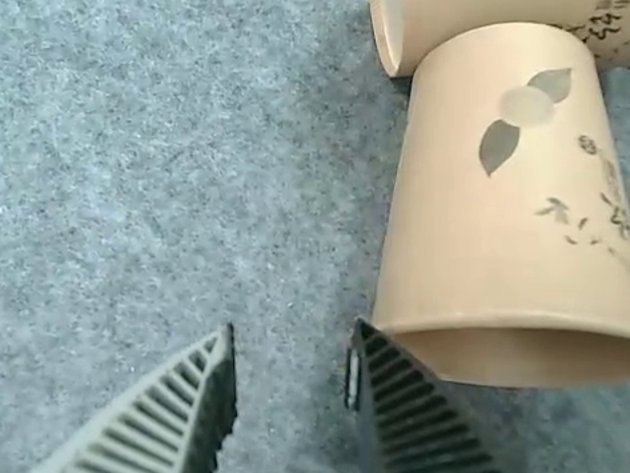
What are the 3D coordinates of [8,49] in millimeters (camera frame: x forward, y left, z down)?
(179, 91, -55)

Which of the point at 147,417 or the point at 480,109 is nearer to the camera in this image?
the point at 147,417

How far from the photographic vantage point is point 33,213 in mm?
169

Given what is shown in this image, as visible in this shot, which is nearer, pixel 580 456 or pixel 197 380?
pixel 197 380

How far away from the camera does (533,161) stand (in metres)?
0.135

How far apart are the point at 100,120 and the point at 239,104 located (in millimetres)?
41

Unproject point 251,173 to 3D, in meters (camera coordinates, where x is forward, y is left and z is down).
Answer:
(0.181, 0.019, -0.019)

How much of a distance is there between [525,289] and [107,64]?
0.136 m

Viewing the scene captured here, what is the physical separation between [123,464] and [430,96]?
0.368ft

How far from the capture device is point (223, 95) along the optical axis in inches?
7.30

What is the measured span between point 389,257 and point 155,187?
74 mm

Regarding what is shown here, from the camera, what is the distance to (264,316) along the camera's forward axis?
0.172m

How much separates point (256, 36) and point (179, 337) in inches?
3.79

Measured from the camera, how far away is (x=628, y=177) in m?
0.194

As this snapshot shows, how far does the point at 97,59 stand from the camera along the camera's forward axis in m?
0.183

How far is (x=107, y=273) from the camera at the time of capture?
0.168 m

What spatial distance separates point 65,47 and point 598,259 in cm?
15.7

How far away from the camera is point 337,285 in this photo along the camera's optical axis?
0.177 metres

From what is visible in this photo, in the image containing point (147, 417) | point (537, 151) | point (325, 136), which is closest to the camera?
point (147, 417)

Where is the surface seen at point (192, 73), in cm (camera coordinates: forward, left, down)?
(18.6, 3.8, -5.0)

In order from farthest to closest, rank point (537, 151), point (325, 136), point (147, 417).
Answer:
point (325, 136) > point (537, 151) > point (147, 417)

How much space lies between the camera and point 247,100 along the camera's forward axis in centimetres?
18.6

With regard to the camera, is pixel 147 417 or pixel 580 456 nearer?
pixel 147 417
